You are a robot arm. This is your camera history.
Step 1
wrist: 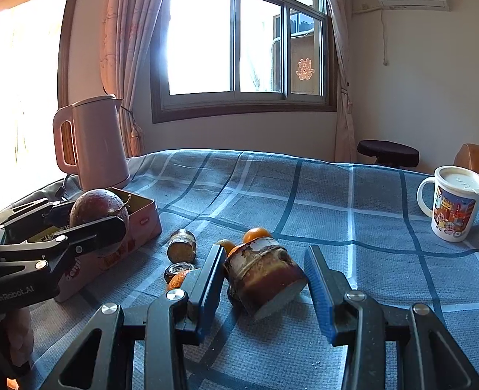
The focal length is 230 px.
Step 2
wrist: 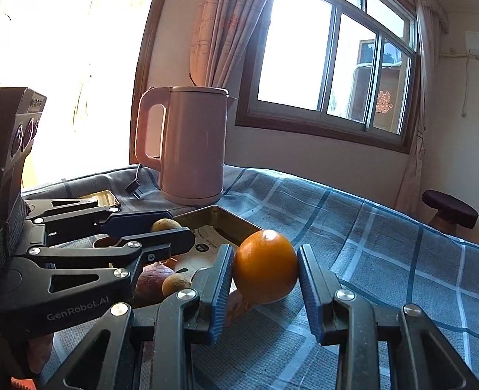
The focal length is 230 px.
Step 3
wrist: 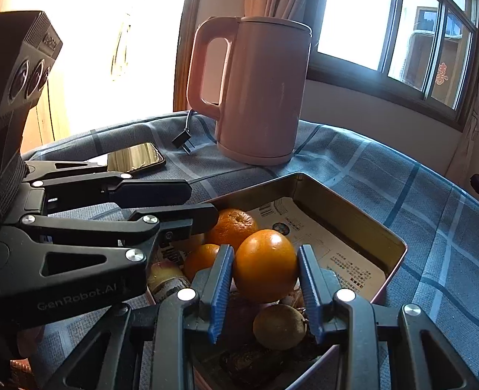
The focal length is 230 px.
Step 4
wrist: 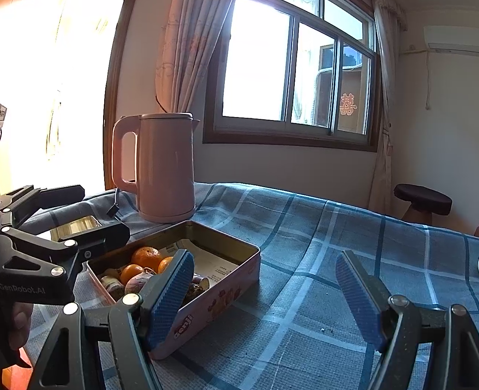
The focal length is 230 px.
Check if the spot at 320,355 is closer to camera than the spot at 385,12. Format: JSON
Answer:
{"value": true}
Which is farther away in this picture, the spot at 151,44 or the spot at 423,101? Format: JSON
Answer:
{"value": "spot at 423,101"}
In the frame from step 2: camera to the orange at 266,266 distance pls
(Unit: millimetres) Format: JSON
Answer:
{"value_mm": 104}
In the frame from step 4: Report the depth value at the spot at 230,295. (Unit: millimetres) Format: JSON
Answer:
{"value_mm": 258}
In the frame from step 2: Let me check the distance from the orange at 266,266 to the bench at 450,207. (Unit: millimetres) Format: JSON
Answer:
{"value_mm": 2032}
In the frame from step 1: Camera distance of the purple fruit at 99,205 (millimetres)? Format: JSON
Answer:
{"value_mm": 141}
